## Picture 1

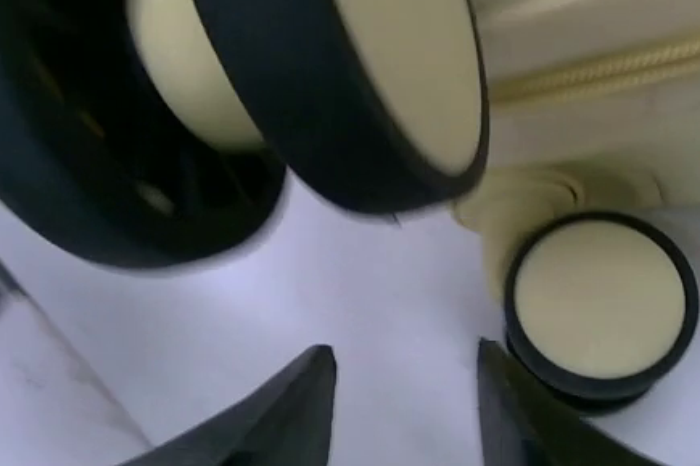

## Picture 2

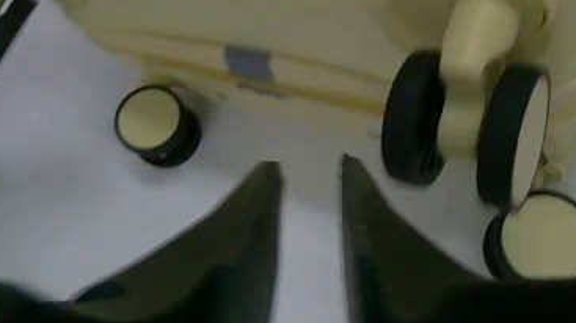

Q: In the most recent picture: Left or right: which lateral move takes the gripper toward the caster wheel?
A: Right
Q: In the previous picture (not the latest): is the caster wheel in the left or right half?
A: Left
